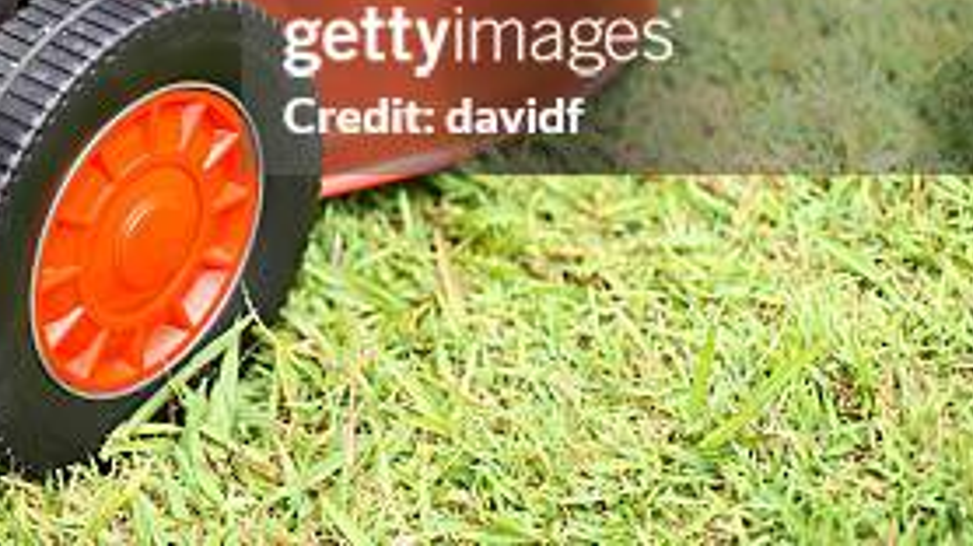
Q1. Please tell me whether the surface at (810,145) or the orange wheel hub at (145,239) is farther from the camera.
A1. surface at (810,145)

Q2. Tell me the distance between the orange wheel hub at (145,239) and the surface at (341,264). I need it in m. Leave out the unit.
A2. 0.17

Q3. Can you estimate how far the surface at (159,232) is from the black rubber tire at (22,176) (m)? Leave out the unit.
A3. 0.10

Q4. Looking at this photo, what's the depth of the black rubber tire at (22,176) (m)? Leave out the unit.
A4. 1.37

